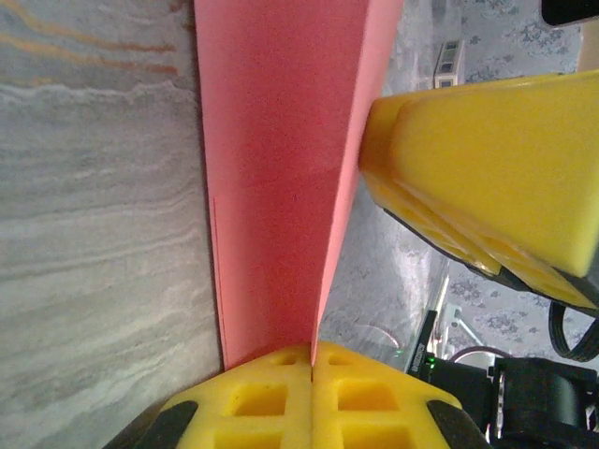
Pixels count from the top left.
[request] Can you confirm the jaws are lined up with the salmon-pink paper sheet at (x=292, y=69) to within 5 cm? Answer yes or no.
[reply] no
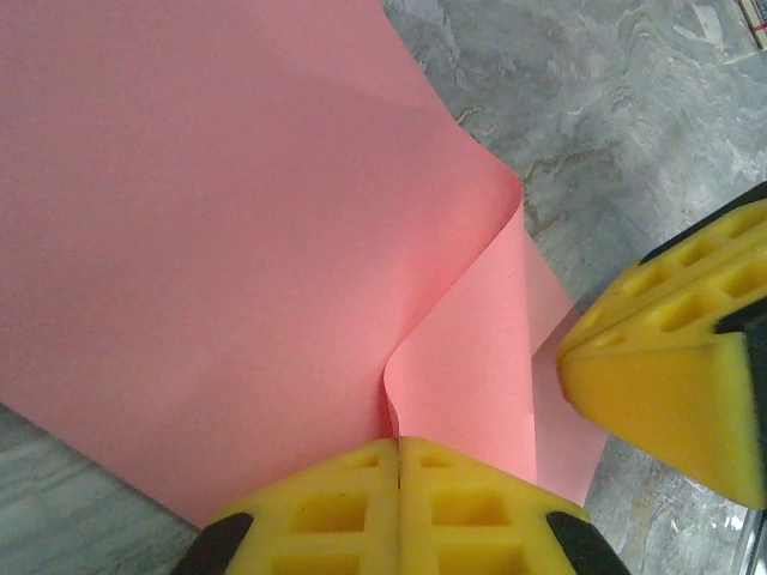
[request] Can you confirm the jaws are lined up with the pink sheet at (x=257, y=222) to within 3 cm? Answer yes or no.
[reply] no
